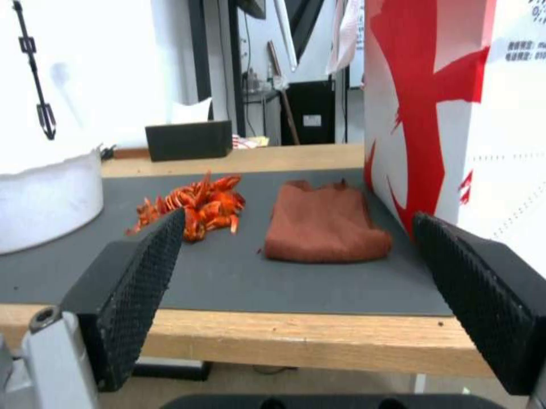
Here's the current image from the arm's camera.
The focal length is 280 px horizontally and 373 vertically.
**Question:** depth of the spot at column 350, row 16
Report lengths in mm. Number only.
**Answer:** 283

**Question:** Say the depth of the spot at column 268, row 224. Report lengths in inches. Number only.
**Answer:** 16.7

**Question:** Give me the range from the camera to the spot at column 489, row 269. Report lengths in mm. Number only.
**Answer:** 81

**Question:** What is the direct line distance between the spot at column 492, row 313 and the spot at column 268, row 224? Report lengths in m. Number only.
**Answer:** 0.352

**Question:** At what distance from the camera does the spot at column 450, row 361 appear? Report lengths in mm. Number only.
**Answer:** 222

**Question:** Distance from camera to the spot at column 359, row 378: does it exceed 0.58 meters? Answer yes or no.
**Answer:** yes

